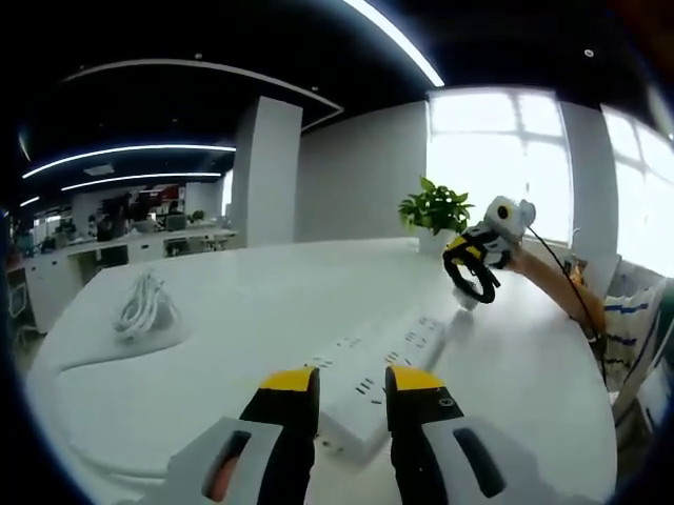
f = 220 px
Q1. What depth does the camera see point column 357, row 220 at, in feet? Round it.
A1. 10

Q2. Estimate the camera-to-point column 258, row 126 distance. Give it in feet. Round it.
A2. 7

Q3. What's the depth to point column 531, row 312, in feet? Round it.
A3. 1

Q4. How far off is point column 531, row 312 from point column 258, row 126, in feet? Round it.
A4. 10

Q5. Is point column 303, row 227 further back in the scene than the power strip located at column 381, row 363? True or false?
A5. true

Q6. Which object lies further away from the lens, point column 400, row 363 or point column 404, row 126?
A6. point column 404, row 126

